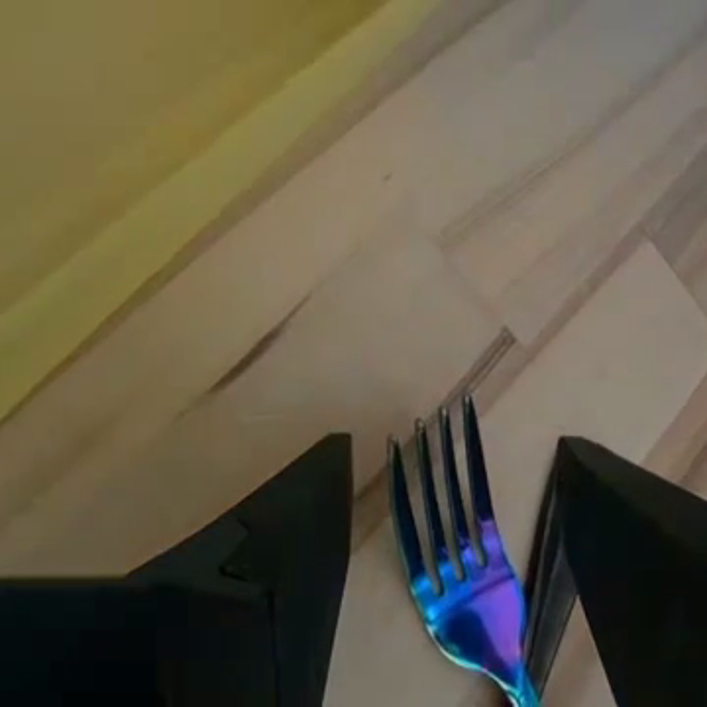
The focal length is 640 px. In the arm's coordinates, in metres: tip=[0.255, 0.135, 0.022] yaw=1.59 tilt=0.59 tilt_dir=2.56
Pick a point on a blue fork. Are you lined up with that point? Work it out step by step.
Blue fork: pixel (458, 572)
Where the gripper would land: (401, 464)
Error right in the image ≈ 0.013 m
Error up in the image ≈ -0.024 m
Image right, in the arm's axes = (cos(yaw), sin(yaw)) = (cos(1.59), sin(1.59)) = (-0.019, 1.000)
Image up, in the arm's axes = (-sin(yaw), cos(yaw)) = (-1.000, -0.019)
Move = error right × image right + error up × image up = 0.013 × (-0.019, 1.000) + (-0.024) × (-1.000, -0.019) = (0.024, 0.013) m
New position = tip + move = (0.255, 0.135) + (0.024, 0.013) = (0.279, 0.148) m
Length of the move = √(0.024² + 0.013²) = 0.027 m
Lined up (within 0.02 m)? 0.027 ≥ 0.02, so no
